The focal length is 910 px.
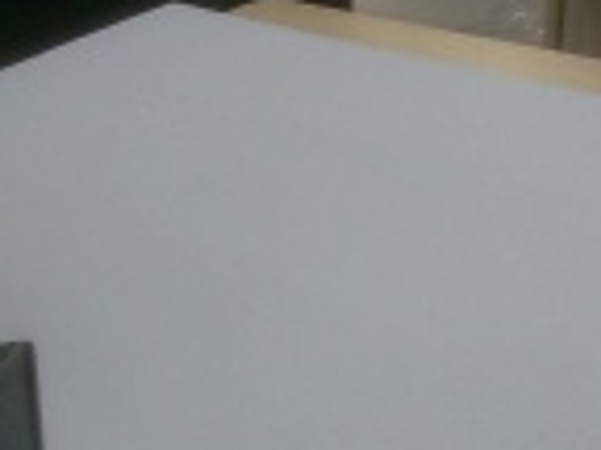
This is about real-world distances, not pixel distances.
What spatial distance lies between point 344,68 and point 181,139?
121 millimetres

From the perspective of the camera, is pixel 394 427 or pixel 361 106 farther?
pixel 361 106

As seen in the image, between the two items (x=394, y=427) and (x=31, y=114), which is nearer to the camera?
(x=394, y=427)

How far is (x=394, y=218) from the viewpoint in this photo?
1.327 ft

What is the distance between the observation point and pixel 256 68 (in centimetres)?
57.0

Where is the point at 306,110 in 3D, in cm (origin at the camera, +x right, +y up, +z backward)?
(0.3, 6.2, -51.0)

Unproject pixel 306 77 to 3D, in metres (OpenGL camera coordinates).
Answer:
(0.003, 0.086, -0.551)

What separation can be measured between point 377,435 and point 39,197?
0.780 ft

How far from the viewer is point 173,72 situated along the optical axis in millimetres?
572

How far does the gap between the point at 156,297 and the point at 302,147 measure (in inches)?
5.56

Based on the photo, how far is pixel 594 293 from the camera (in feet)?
1.130

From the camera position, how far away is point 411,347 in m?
0.326

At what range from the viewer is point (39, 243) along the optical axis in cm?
41.1

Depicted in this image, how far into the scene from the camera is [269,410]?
0.302 meters

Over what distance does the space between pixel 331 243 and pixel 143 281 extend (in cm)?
8.1

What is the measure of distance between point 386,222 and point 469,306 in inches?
2.81

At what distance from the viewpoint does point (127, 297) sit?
36.8 centimetres

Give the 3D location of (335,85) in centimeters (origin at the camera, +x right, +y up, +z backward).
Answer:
(2.0, 7.9, -53.6)

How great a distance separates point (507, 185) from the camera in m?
0.422

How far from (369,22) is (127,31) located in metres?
0.176
